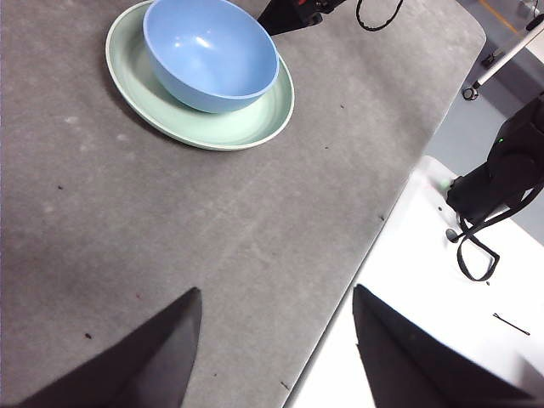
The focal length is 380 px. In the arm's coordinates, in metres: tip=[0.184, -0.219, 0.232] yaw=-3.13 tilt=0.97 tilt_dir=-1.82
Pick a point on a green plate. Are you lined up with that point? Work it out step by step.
Green plate: at (213, 127)
Going straight down, the gripper lands at: (183, 386)
Gap right in the image ≈ 0.000 m
Gap up in the image ≈ 0.247 m
Image right, in the arm's axes = (cos(yaw), sin(yaw)) = (cos(-3.13), sin(-3.13)) = (-1.000, -0.012)
Image up, in the arm's axes = (-sin(yaw), cos(yaw)) = (0.012, -1.000)
Move = gap right * image right + gap up * image up = 0.000 * (-1.000, -0.012) + 0.247 * (0.012, -1.000) = (0.003, -0.247) m
Target = tip + move = (0.184, -0.219) + (0.003, -0.247) = (0.187, -0.466) m
Length of the move = sqrt(0.003^2 + (-0.247)^2) = 0.247 m
Lined up (within 0.02 m)? 0.247 >= 0.02, so no
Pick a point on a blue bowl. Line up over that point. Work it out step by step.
Blue bowl: at (211, 53)
Going straight down, the gripper lands at: (183, 386)
Gap right in the image ≈ -0.014 m, ignoring height (the point only appears right of the landing spot because of the viewpoint)
Gap up in the image ≈ 0.344 m
Image right, in the arm's axes = (cos(yaw), sin(yaw)) = (cos(-3.13), sin(-3.13)) = (-1.000, -0.012)
Image up, in the arm's axes = (-sin(yaw), cos(yaw)) = (0.012, -1.000)
Move = gap right * image right + gap up * image up = -0.014 * (-1.000, -0.012) + 0.344 * (0.012, -1.000) = (0.018, -0.344) m
Target = tip + move = (0.184, -0.219) + (0.018, -0.344) = (0.202, -0.563) m
Length of the move = sqrt(0.018^2 + (-0.344)^2) = 0.344 m
Already lined up (within 0.02 m)? 0.344 >= 0.02, so no
